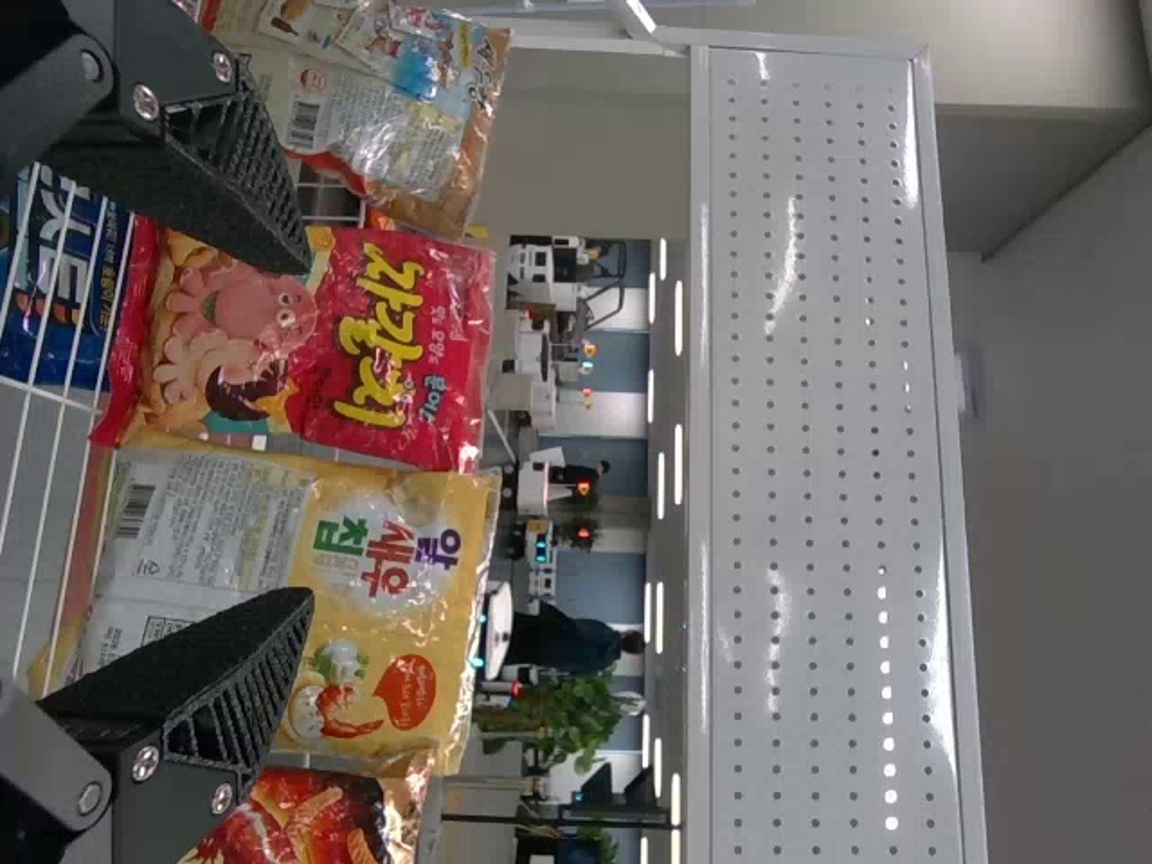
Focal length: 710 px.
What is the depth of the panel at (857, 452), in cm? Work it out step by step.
Real size ~ 18.7 cm
Endpoints: (692, 454), (960, 451)
Size in pixels = sqrt((960 - 692)**2 + (454 - 451)**2) = 268 px
Distance from the camera = focal length * real size / size in pixels = 710 * 18.7 / 268 = 49.5 cm
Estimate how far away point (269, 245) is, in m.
0.15
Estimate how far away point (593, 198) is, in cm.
237.0
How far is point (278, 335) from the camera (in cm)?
41.3
